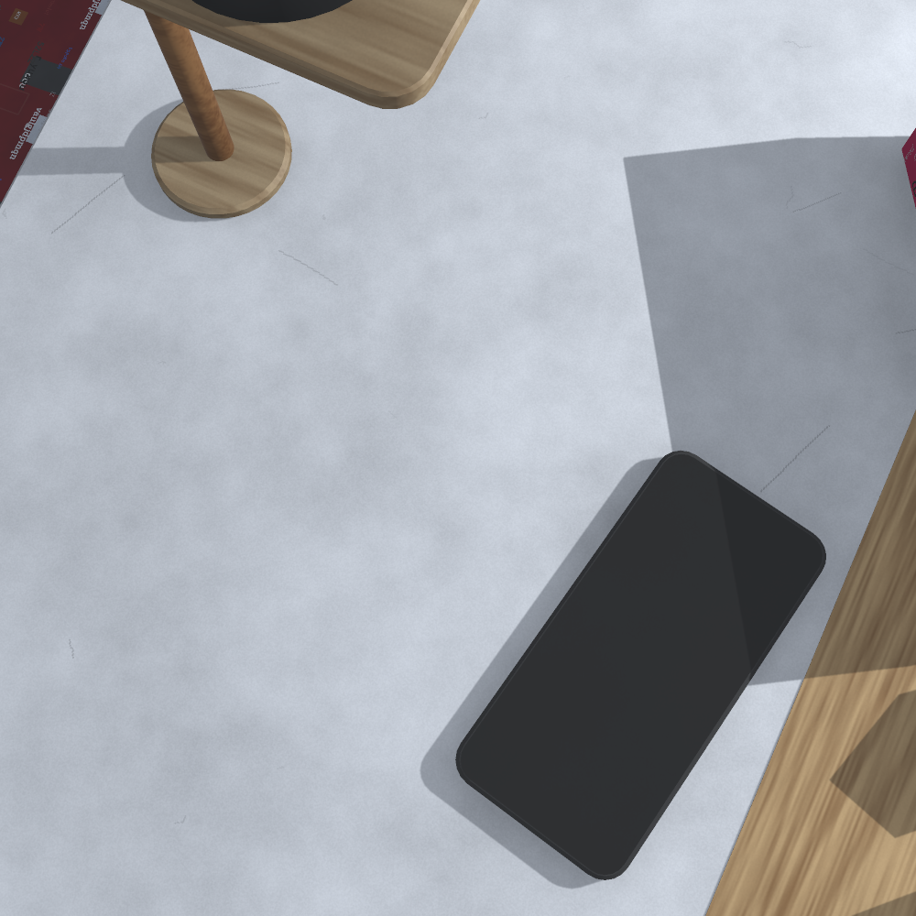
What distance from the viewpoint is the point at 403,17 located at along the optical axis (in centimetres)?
32.5

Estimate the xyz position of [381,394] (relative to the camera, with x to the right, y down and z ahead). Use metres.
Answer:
(-0.032, -0.027, 0.499)

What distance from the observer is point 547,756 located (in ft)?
1.481

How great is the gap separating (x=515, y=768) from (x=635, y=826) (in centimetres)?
4.9

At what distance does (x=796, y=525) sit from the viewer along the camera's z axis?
47.3 cm

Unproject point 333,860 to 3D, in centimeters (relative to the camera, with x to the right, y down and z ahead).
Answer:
(-4.7, 15.3, 45.1)

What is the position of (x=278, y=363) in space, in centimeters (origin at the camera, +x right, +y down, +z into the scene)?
(-7.6, -4.0, 50.4)

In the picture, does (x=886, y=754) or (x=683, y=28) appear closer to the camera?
(x=886, y=754)

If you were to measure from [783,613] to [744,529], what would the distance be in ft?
0.118

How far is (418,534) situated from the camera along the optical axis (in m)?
0.483

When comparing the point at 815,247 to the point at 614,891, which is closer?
the point at 614,891

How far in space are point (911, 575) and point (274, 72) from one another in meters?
0.353

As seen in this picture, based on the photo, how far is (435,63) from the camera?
32.1 cm

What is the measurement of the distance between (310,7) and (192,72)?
0.152 meters

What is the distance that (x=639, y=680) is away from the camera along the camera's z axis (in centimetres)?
45.8

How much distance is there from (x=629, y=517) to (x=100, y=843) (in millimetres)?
241

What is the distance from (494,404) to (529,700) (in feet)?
0.405

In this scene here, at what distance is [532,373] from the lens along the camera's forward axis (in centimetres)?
50.1

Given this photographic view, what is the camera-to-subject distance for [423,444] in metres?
0.493

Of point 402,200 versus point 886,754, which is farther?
point 402,200

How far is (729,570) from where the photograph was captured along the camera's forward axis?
46.9 cm
